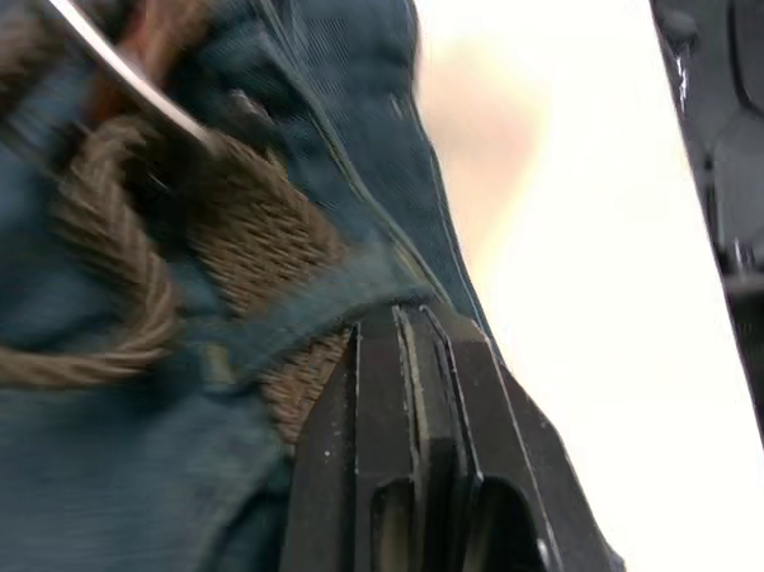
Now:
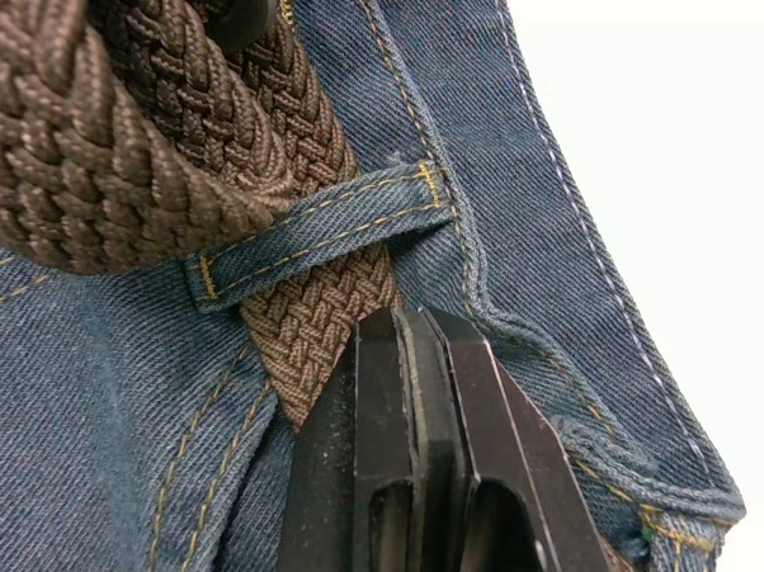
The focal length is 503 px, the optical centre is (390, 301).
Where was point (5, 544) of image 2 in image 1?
out of view
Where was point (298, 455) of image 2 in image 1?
on the gripper
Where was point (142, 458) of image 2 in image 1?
out of view
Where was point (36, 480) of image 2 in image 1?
out of view
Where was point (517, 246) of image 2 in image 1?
hidden
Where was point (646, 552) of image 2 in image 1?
out of view
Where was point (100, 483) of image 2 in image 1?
out of view
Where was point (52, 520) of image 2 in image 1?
out of view
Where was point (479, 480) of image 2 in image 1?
on the gripper
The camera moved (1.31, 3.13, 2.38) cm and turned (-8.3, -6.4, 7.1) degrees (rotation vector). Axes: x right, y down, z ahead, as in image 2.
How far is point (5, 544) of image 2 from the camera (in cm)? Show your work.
Match in image 1: out of view, so can't triangulate
Estimated depth ≈ 8.6 cm
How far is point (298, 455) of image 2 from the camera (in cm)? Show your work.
Match in image 1: it moves with the camera, so can't triangulate
Estimated depth ≈ 6.1 cm
